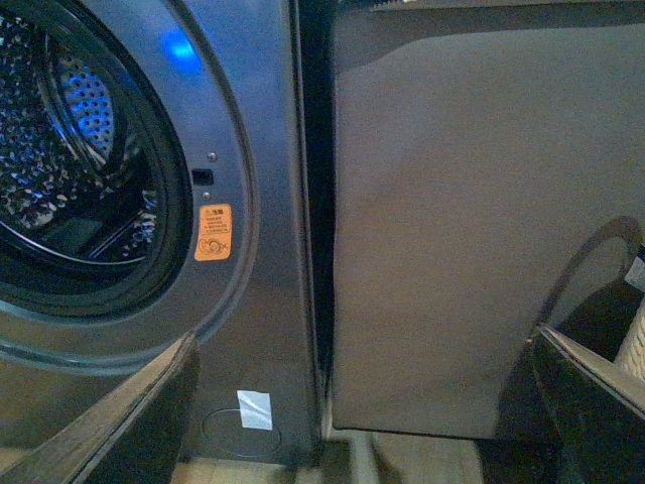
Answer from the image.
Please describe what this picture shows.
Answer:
The picture shows a grey front-loading washing machine with its drum visible on the left, a plain grey-brown panel on the right, and two gripper fingers at the lower edges.
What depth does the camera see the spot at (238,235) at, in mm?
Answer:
393
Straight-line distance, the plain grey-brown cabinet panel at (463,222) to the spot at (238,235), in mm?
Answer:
215
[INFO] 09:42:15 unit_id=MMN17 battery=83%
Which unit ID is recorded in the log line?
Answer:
The unit ID is MMN17.
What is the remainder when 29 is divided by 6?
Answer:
The remainder is 5.
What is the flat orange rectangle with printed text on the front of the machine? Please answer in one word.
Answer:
Sticker
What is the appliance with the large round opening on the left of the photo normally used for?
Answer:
It is normally used for washing clothes and other laundry.
